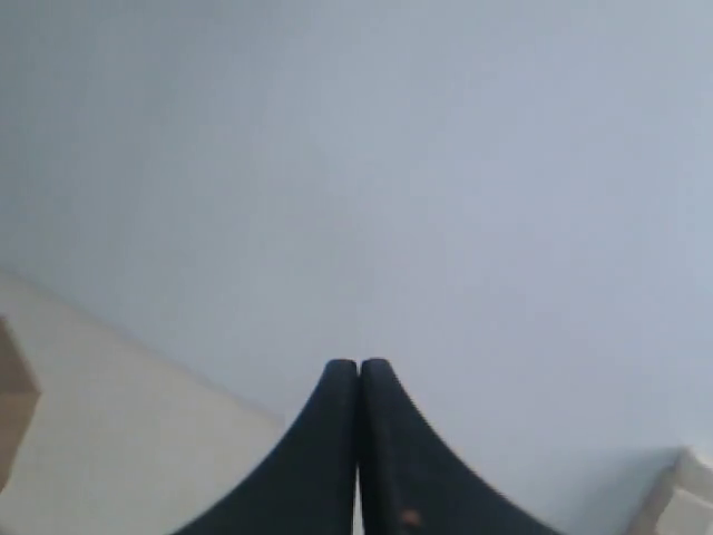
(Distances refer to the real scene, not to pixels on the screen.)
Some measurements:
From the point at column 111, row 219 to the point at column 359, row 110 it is 16 in.
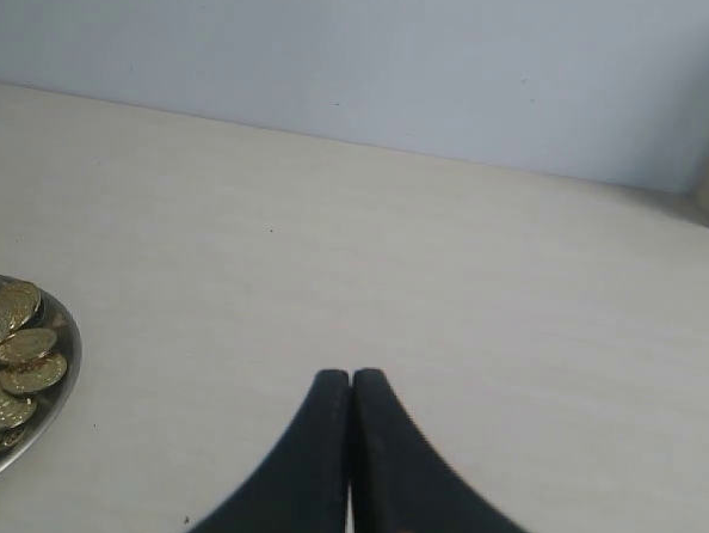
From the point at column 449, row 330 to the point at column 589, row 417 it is 4 in.
